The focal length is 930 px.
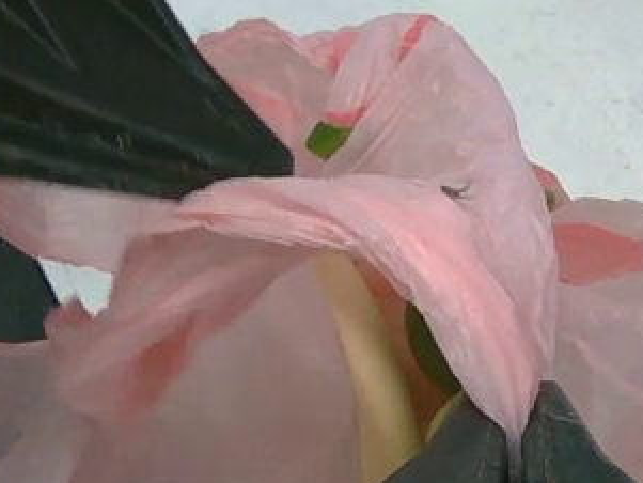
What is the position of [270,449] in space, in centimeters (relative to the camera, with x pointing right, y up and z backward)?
(-0.9, -3.8, -17.3)

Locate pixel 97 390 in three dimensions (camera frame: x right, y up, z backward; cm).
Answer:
(-4.1, -2.9, -18.9)

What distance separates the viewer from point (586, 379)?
0.217 m

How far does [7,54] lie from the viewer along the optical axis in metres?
0.159

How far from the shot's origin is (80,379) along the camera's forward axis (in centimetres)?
19.0

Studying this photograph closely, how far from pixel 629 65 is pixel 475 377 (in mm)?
387

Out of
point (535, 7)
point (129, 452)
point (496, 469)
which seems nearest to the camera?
point (496, 469)

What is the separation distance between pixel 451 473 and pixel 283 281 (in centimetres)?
7.8

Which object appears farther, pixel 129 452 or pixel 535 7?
pixel 535 7

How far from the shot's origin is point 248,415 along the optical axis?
17.5 centimetres

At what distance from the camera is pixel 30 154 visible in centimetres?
16.3

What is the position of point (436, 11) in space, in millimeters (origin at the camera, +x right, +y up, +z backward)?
(65, 127, -518)

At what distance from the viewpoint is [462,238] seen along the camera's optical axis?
135 mm

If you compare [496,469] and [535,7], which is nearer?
[496,469]

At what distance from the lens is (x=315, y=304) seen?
16.9 cm

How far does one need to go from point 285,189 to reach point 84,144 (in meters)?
0.035

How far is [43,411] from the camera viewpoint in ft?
0.651

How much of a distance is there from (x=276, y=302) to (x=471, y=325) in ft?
0.190

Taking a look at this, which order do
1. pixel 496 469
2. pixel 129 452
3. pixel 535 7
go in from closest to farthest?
pixel 496 469
pixel 129 452
pixel 535 7

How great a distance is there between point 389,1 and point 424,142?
1.195 feet

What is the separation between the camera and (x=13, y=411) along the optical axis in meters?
0.203

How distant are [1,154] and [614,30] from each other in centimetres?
38.6
